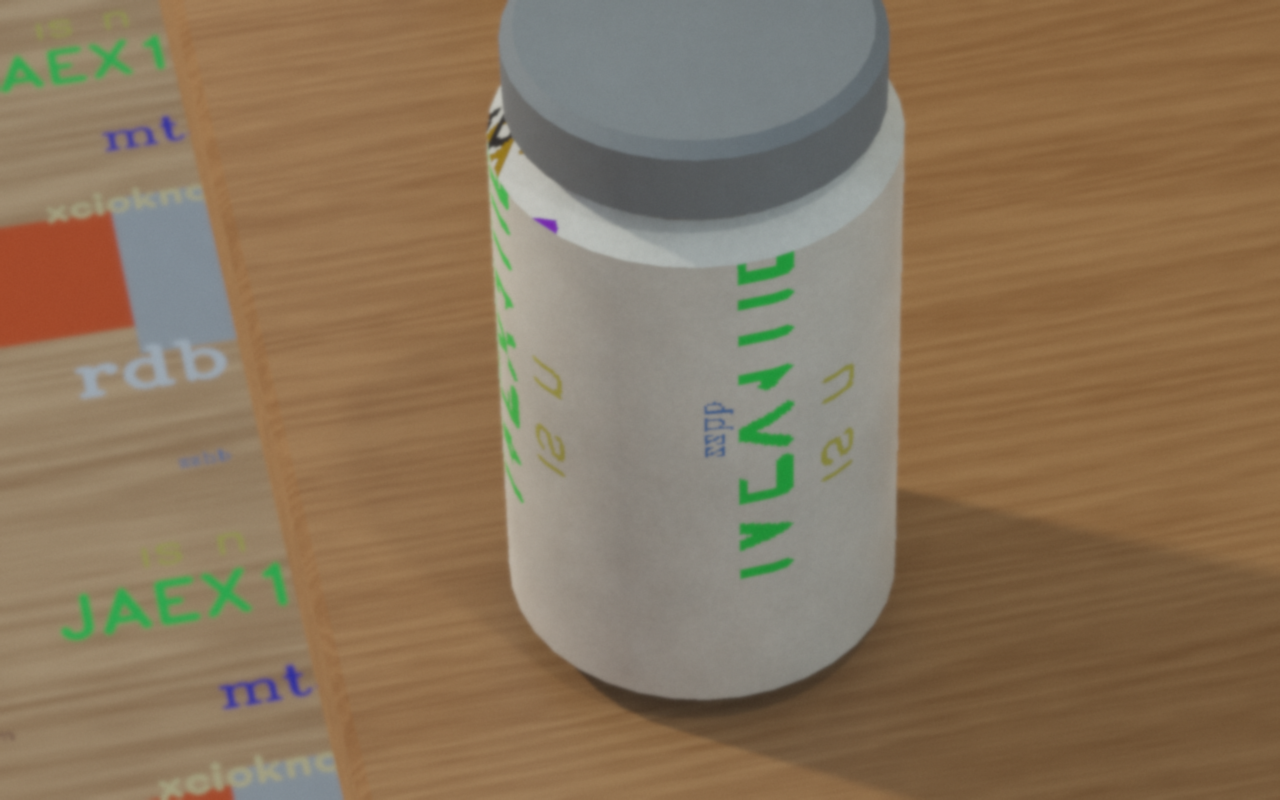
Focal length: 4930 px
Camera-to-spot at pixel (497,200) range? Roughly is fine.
about 721 millimetres
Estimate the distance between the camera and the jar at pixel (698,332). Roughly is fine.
about 710 millimetres
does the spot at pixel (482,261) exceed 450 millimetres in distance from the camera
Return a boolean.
true
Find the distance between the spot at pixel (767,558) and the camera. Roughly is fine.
about 744 millimetres
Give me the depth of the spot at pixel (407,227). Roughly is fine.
about 854 millimetres
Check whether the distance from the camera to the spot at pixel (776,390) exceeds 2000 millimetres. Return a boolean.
false
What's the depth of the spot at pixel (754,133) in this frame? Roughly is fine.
about 692 millimetres
